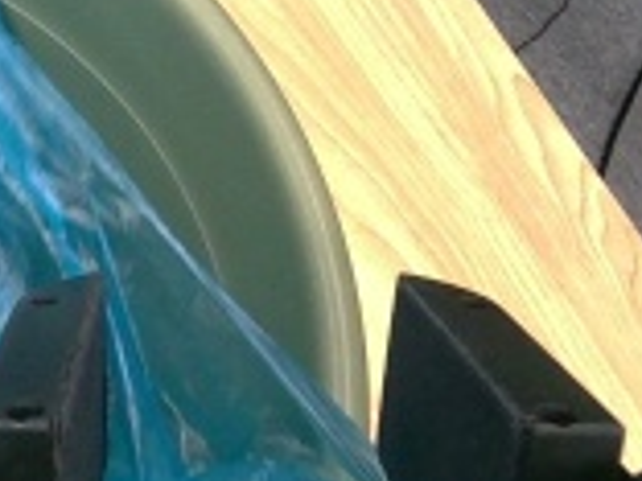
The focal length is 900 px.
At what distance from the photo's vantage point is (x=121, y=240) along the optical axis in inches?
5.13

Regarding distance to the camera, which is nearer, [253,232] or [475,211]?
[253,232]

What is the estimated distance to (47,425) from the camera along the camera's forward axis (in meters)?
0.067

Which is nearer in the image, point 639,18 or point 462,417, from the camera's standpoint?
point 462,417

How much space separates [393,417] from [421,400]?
0.033 ft

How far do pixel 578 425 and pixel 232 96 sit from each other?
97mm

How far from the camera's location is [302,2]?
0.449m

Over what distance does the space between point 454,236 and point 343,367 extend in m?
0.295

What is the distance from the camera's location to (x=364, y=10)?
0.461 meters

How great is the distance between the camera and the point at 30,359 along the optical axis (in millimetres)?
77

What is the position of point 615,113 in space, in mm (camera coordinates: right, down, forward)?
(421, -183, 1432)

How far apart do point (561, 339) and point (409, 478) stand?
328mm

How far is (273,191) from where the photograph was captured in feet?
0.500

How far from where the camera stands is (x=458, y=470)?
0.086 meters

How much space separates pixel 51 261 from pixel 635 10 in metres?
1.567

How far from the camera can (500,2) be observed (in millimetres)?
1453

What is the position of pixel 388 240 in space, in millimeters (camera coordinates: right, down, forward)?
(27, 1, 401)

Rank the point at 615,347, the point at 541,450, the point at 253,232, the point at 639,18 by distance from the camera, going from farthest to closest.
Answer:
1. the point at 639,18
2. the point at 615,347
3. the point at 253,232
4. the point at 541,450

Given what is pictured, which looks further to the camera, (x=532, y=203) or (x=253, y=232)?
(x=532, y=203)

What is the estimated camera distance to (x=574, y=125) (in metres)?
1.389

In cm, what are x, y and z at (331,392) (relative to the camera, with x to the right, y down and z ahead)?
(0.1, 2.1, 12.1)

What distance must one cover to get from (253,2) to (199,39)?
0.954ft

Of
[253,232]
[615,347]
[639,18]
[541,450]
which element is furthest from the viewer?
[639,18]
